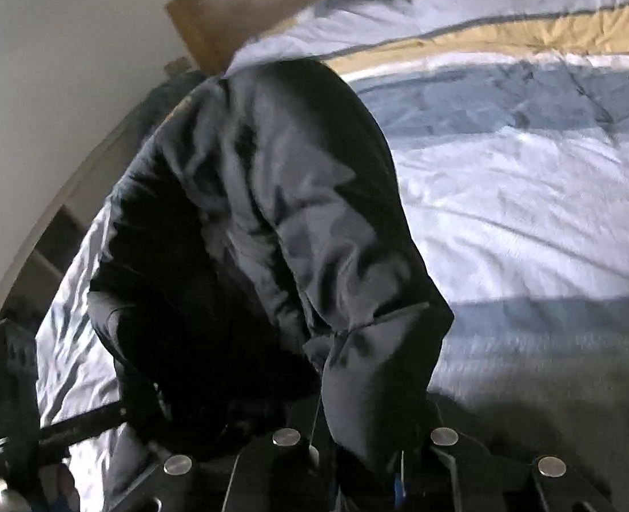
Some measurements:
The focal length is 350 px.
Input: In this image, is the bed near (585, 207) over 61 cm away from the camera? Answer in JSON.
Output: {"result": false}
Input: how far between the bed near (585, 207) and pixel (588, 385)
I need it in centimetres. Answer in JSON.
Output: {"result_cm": 22.4}
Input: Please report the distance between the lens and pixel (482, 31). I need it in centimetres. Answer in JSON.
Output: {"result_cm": 71.1}
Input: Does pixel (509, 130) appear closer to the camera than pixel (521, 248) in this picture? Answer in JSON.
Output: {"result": false}
